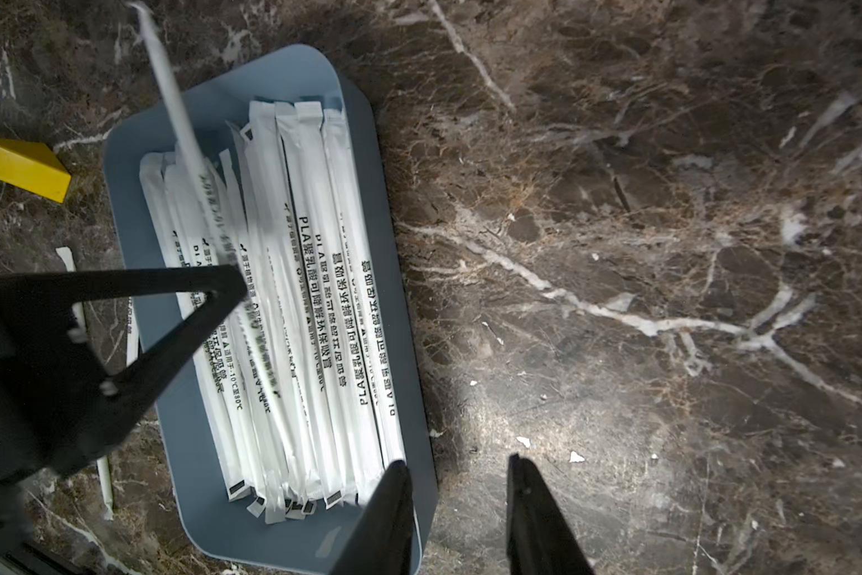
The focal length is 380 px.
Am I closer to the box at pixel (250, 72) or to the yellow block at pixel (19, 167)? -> the box
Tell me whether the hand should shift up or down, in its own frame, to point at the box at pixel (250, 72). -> up
